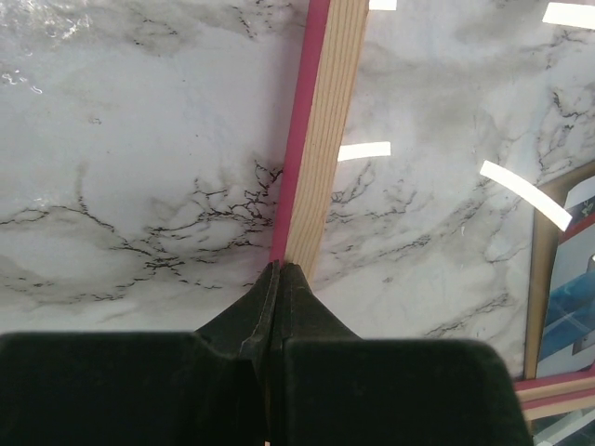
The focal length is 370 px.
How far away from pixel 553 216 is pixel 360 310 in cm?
13.1

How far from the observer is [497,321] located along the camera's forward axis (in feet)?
0.834

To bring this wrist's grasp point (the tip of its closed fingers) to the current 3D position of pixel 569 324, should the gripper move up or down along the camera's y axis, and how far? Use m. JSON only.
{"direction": "down", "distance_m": 0.057}

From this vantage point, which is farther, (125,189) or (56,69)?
(125,189)

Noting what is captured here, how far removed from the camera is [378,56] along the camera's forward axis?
0.145 metres

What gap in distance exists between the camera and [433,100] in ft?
0.533

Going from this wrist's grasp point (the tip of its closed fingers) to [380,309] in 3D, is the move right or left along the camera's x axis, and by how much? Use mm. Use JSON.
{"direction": "right", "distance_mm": 53}

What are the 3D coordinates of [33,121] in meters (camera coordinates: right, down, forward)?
(-0.086, -0.034, 0.116)

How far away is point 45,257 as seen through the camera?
135 millimetres

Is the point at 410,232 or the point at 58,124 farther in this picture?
the point at 410,232

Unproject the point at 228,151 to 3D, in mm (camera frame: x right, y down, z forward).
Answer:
(-28, -29, 141)

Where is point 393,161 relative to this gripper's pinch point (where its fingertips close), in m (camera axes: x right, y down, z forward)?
(0.050, -0.049, 0.019)

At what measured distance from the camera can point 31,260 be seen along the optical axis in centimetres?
13.4

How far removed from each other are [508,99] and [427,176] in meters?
0.054

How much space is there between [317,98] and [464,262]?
0.462 ft

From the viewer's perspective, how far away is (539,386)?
29.4 cm

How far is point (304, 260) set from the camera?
0.156 meters

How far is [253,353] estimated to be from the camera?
64 mm

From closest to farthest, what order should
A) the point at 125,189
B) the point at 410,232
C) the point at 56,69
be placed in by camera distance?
the point at 56,69
the point at 125,189
the point at 410,232

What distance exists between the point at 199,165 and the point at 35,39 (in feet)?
0.200

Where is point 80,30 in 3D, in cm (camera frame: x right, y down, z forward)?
(-6.7, -6.1, 11.1)

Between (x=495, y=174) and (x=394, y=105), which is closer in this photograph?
(x=394, y=105)

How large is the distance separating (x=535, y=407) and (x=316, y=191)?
0.284 m

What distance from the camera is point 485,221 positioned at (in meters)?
0.207

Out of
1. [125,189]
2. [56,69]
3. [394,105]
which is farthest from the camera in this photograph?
[394,105]

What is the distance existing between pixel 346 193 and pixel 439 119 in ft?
0.181

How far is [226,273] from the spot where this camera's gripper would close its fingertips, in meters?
0.031
